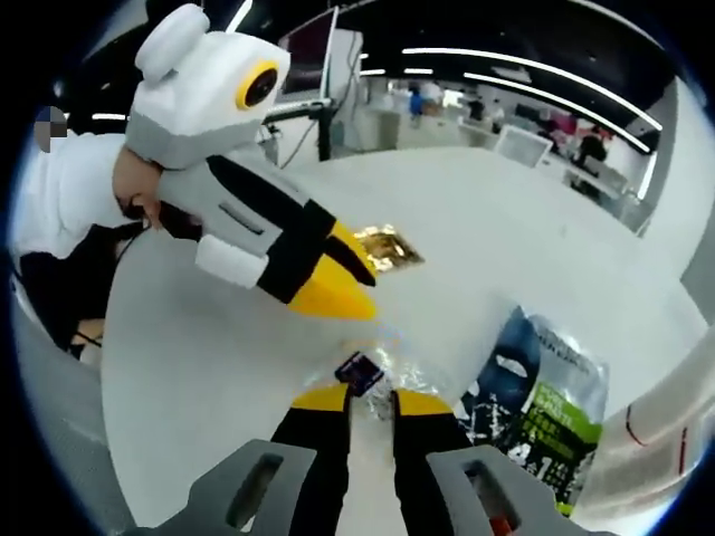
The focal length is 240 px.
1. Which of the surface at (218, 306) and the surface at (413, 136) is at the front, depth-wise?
surface at (218, 306)
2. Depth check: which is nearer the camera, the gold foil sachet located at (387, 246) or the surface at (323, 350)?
surface at (323, 350)
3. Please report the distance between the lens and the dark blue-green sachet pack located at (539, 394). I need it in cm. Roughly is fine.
11
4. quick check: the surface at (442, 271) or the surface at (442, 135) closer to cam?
surface at (442, 271)
